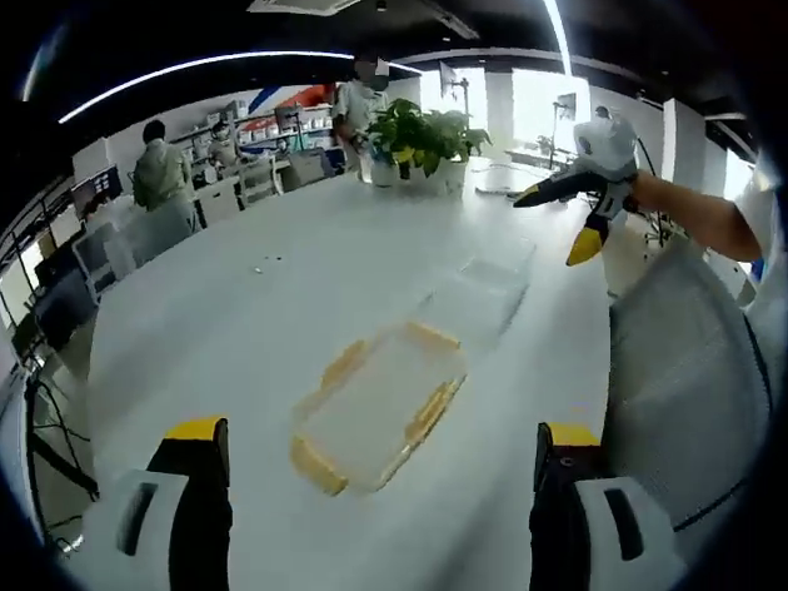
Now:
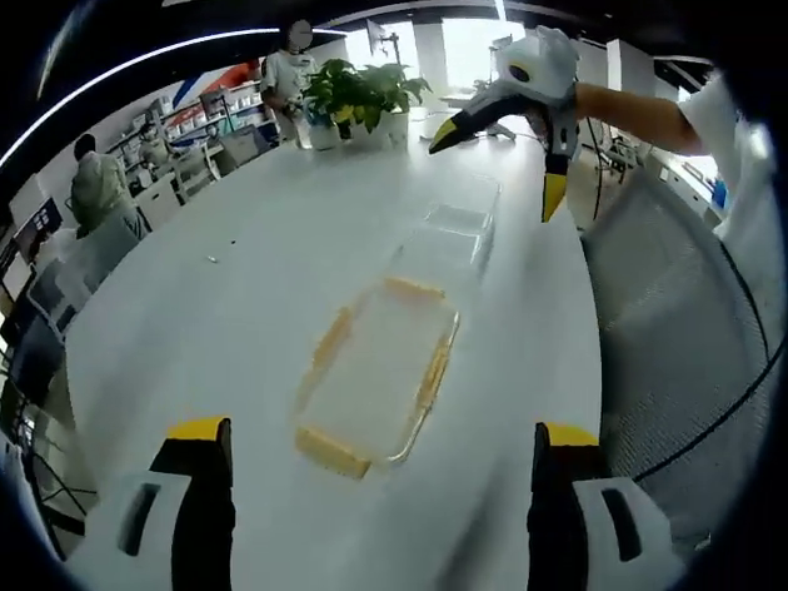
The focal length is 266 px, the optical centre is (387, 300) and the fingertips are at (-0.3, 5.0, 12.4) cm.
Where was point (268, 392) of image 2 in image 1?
[275, 400]
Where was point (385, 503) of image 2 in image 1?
[359, 525]
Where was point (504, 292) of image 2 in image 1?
[520, 354]
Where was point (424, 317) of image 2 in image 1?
[435, 363]
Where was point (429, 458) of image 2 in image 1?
[404, 492]
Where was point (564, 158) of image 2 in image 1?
[605, 219]
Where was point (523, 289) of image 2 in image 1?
[538, 353]
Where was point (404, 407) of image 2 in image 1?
[392, 440]
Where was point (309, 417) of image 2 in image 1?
[306, 430]
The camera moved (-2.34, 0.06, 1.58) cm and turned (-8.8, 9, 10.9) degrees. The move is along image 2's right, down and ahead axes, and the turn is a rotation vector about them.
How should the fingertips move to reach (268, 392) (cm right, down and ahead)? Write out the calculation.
In image 1: (275, 400)
Lens distortion: too large to triangulate
Depth ≈ 23.3 cm
Right of the camera ≈ -11.8 cm
Down from the camera ≈ 9.1 cm
Offset = (right, down, depth) − fingertips = (-11.8, 9.1, 23.3) − (-0.3, 5.0, 12.4) = (-11.5, 4.1, 10.9) cm
Is that point where the fingertips would close? no
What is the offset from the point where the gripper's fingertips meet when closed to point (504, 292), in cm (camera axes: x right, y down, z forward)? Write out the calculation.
In image 1: (520, 354)
Lens distortion: too large to triangulate
Depth ≈ 29.0 cm
Right of the camera ≈ 13.8 cm
Down from the camera ≈ -1.0 cm
Offset = (right, down, depth) − fingertips = (13.8, -1.0, 29.0) − (-0.3, 5.0, 12.4) = (14.1, -6.0, 16.6) cm
Is that point where the fingertips would close? no
